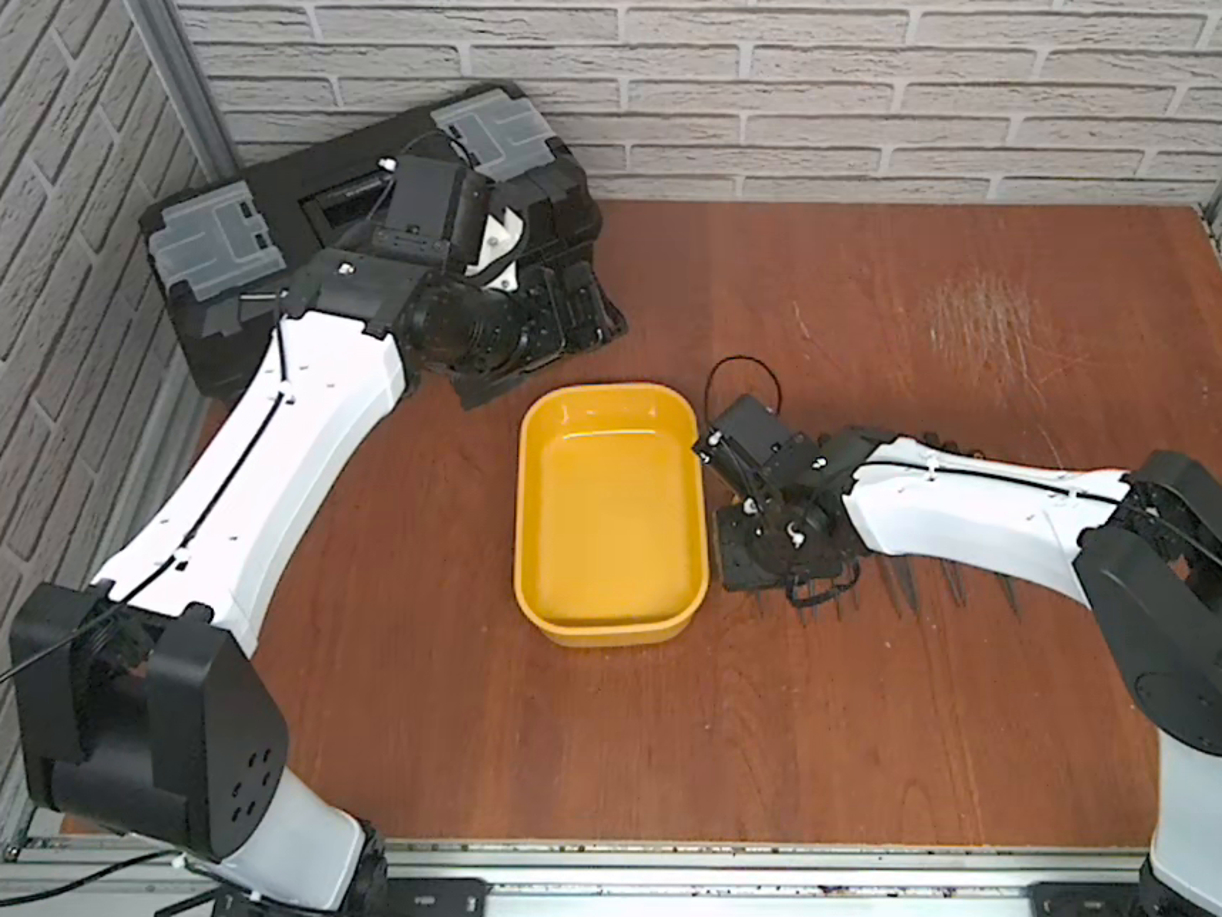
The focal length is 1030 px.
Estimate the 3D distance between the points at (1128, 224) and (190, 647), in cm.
111.4
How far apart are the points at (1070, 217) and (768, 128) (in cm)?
38.3
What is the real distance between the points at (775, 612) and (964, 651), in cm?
16.6
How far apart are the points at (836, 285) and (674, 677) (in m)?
0.480
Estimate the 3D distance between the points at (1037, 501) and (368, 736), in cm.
58.9
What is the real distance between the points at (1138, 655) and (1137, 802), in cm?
40.9
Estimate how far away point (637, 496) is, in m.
0.980
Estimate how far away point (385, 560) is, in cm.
94.9
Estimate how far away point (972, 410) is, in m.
1.057
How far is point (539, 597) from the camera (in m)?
0.927
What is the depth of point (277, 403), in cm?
51.6
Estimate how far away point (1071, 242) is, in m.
1.215
